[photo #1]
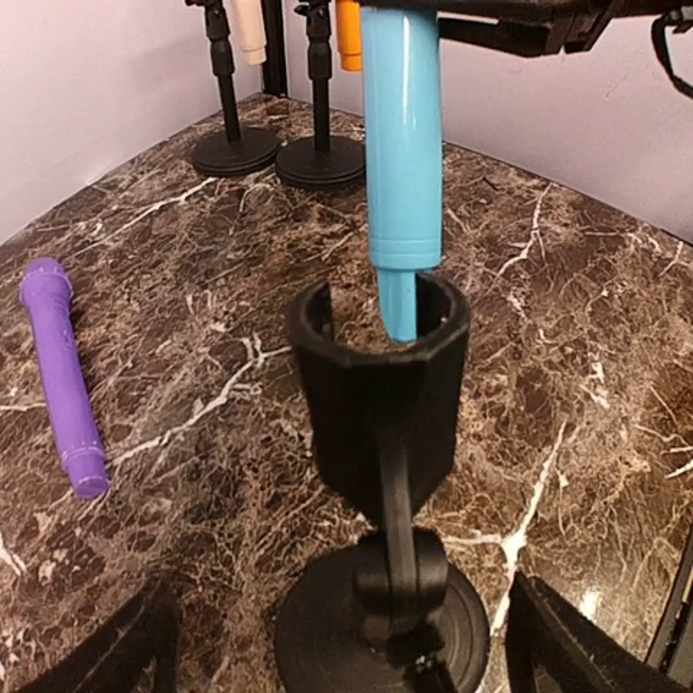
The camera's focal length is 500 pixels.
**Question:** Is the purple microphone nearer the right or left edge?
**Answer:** Left.

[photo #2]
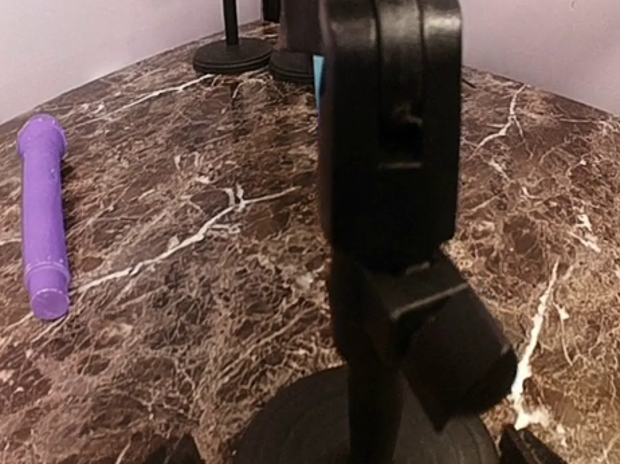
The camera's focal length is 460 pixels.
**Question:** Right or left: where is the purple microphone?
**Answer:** Left.

